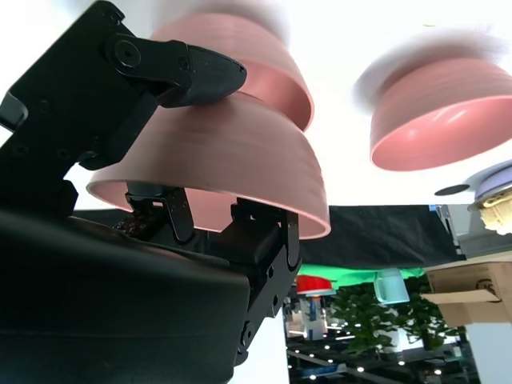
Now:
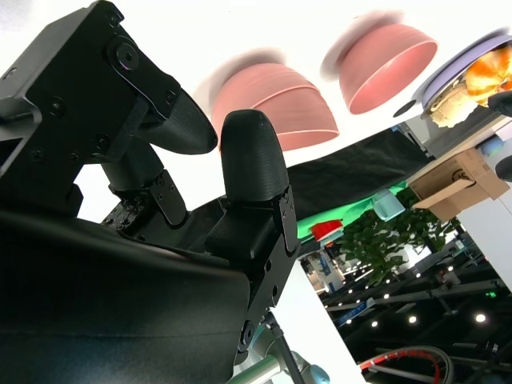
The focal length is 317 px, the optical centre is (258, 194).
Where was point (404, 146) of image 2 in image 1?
[435, 231]
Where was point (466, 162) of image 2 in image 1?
[498, 275]
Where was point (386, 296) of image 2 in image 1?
[360, 369]
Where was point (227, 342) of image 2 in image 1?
on the gripper
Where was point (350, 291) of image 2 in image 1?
[327, 347]
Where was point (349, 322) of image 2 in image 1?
[312, 377]
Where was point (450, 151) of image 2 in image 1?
[484, 256]
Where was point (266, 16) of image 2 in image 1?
out of view
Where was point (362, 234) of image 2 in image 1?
[360, 298]
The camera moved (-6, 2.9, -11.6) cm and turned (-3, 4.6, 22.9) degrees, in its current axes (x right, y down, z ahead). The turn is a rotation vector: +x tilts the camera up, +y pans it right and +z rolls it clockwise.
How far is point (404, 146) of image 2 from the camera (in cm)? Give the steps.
Same point in image 1: (435, 231)
Lens distortion: small
Without the rotation = (435, 231) rotated by (3, -4.6, -22.9) degrees = (401, 150)
Disparity in y = 150 - 146 = 4 px, too small to triangulate
Depth by eye ~ 100.1 cm
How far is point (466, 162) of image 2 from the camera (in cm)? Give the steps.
Same point in image 1: (498, 275)
Lens distortion: small
Without the rotation = (498, 275) rotated by (3, -4.6, -22.9) degrees = (468, 165)
Disparity in y = 165 - 162 = 3 px, too small to triangulate
Depth by eye ~ 184.2 cm
